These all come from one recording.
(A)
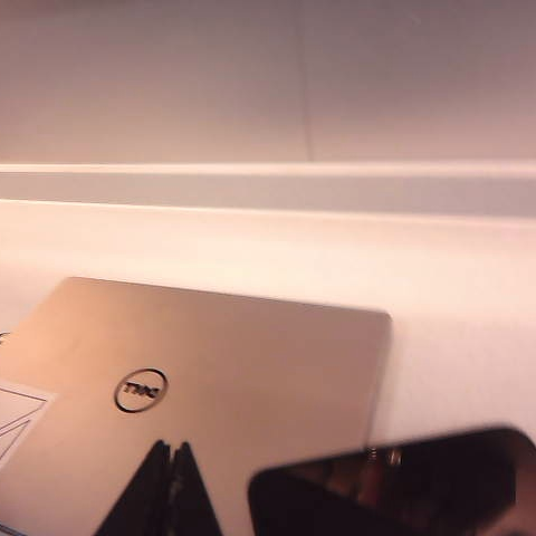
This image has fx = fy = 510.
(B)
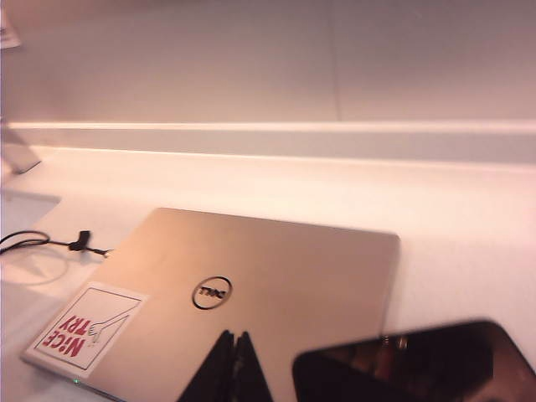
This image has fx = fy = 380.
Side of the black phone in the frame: right.
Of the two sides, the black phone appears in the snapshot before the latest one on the right.
